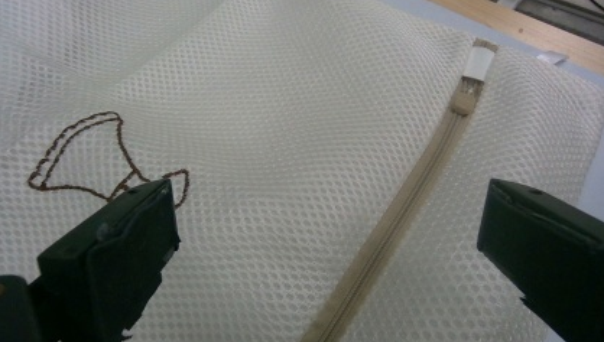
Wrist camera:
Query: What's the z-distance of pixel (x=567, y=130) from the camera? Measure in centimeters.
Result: The camera is 16.6 centimeters from pixel (x=567, y=130).
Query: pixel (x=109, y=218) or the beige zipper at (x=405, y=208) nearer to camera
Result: Pixel (x=109, y=218), it seems.
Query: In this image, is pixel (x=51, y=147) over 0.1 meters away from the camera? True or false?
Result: true
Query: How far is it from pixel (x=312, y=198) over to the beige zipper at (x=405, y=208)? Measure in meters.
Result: About 0.043 meters apart.
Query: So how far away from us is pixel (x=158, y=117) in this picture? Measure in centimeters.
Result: Close to 16.8 centimeters.
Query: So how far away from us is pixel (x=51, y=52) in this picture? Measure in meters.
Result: About 0.178 meters from the camera.
